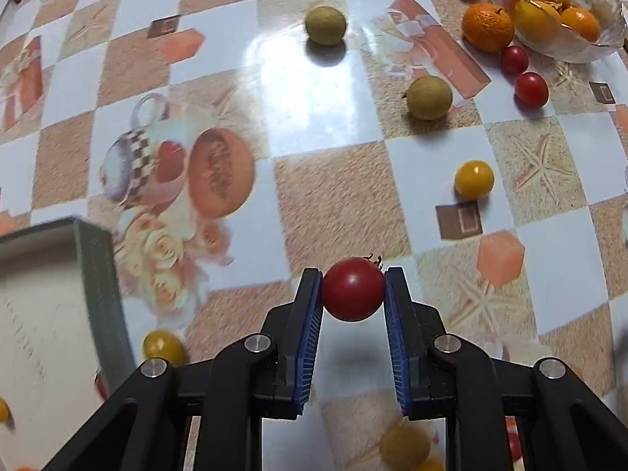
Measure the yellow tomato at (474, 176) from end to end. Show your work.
Physical size ≈ 2.0 cm
Edge pixels: (474, 160), (474, 199)
Size in pixels = 199 - 160 = 39 px
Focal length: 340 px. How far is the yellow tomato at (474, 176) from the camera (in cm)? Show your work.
Depth = focal length * physical size / size in pixels = 340 * 2.0 / 39 = 17.4 cm
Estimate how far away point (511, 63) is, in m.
0.20
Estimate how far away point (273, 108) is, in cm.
19.5
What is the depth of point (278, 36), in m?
0.21
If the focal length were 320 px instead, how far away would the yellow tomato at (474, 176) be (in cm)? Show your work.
Depth = focal length * physical size / size in pixels = 320 * 2.0 / 39 = 16.4 cm
